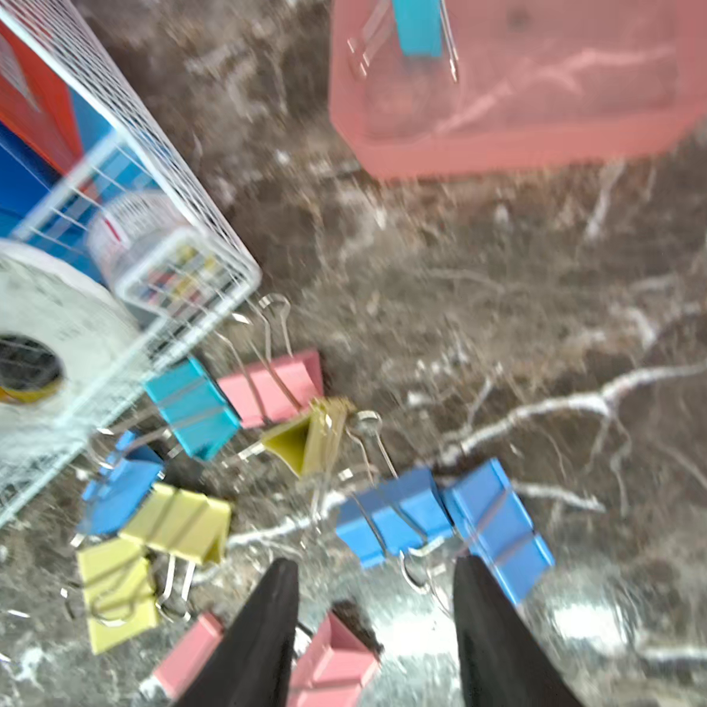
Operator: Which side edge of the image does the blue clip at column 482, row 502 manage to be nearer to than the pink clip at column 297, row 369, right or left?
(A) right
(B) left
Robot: (A)
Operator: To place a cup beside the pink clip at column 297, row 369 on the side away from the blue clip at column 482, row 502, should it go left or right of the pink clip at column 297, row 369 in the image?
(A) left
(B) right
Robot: (A)
